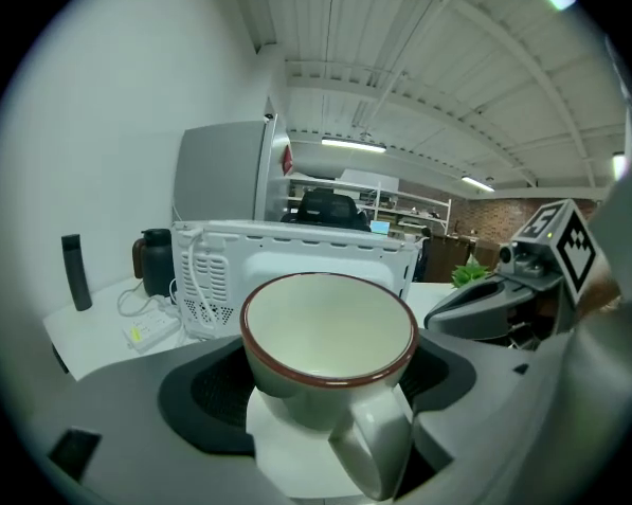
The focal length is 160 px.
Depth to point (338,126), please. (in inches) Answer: Approx. 101.5 inches
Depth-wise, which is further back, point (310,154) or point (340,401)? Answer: Point (310,154)
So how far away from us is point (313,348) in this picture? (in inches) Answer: Approx. 2.5 inches
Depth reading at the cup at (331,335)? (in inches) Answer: Approx. 2.6 inches
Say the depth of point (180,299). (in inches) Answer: Approx. 10.5 inches
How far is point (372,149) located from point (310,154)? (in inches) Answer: Approx. 62.3 inches
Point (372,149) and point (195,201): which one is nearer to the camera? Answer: Point (195,201)
